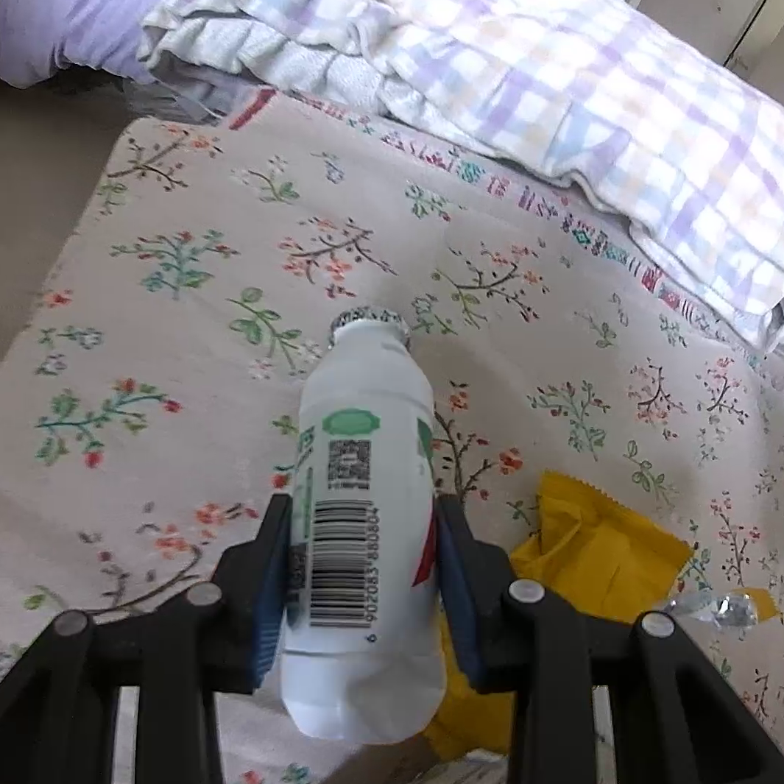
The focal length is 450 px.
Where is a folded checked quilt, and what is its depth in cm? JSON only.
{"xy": [529, 96], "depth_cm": 23.5}
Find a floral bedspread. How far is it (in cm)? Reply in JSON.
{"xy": [176, 346], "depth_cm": 16.2}
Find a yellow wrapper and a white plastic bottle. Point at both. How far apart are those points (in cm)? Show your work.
Yellow wrapper: at (595, 559), depth ~ 13.8 cm
White plastic bottle: at (364, 515), depth ~ 9.7 cm
Offset in the image plane ~ 8.8 cm
Depth offset = 13.8 - 9.7 = 4.1 cm
Straight-line distance = sqrt(offset in the image plane**2 + depth offset**2) = sqrt(8.8**2 + 4.1**2) = 9.7 cm
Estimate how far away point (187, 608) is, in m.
0.069
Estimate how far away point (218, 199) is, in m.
0.206
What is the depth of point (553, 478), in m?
0.164
